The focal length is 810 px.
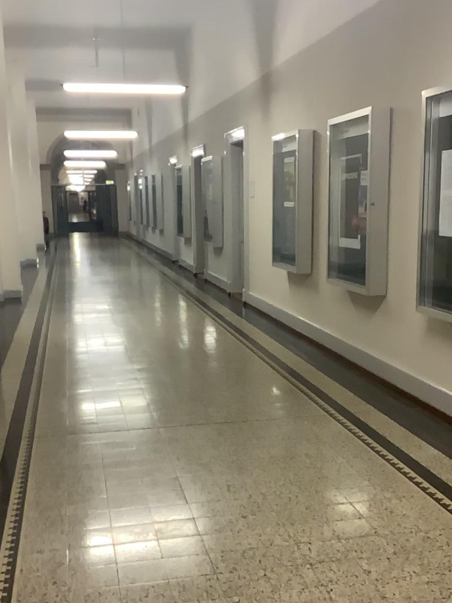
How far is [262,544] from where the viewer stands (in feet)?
11.6

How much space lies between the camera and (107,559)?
3.42 m

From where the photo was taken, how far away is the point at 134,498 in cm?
410

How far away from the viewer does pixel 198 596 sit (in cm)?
308

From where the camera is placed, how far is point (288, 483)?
430cm

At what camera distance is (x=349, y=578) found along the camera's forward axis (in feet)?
10.6

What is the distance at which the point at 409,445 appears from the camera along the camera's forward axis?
4.86m
